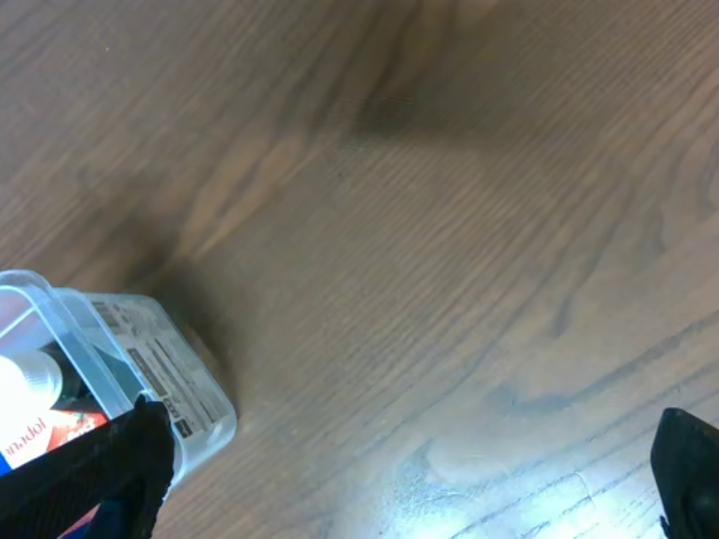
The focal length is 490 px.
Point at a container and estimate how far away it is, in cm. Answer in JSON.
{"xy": [114, 334], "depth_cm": 24.4}
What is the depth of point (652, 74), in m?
0.280
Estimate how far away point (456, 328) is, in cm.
28.9
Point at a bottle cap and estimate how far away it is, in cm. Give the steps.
Pixel: (12, 384)
Endpoints: (7, 357), (14, 418)
Apparent size = sqrt((14 - 7)^2 + (418 - 357)^2) = 61 px
True size: about 2.5 cm
Distance from the camera = focal length * true size / apparent size = 490 * 2.5 / 61 = 20.1 cm
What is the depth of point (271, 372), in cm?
30.1
